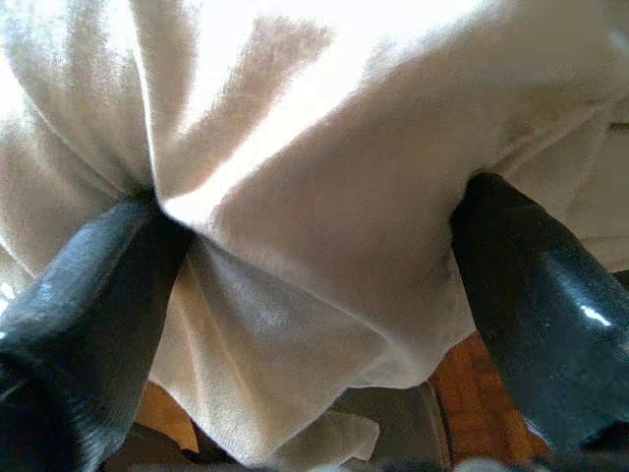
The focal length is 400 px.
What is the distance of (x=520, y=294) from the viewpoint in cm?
6.7

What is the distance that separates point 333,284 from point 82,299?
42 mm

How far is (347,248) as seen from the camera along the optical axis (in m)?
0.075

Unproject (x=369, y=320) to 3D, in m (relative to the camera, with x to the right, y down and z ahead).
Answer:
(0.011, 0.018, 0.084)

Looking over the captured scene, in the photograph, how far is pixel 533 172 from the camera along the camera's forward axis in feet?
0.293

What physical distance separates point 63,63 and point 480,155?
0.078 meters

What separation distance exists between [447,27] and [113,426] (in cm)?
7.8

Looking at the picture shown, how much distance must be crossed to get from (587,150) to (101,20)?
102 millimetres

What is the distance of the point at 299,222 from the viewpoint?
67mm

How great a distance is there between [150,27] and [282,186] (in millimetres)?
35

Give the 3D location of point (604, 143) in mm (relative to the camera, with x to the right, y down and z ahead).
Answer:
(69, -22, 93)

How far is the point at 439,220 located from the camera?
0.274 feet

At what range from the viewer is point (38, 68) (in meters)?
0.067

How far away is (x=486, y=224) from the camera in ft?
0.248

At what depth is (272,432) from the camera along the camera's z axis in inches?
4.09

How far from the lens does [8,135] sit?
0.075 m

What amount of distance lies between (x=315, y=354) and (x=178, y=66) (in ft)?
0.230

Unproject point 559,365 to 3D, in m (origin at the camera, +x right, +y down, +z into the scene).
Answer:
(0.037, 0.020, 0.060)

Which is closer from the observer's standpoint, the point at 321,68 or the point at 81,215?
the point at 321,68
